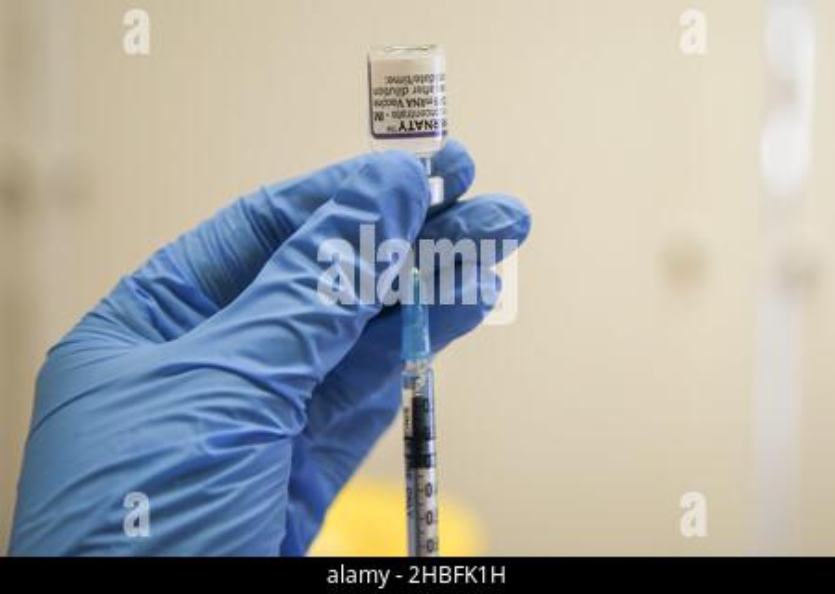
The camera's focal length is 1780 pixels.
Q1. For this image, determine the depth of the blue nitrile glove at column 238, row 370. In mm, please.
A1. about 382 mm

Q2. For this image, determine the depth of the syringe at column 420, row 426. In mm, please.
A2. about 393 mm

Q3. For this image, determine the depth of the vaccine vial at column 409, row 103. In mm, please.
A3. about 379 mm

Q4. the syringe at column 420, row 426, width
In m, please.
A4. about 0.006 m

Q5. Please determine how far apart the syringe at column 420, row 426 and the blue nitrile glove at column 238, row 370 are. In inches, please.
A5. about 1.7 in

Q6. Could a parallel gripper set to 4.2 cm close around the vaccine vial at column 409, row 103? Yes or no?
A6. yes

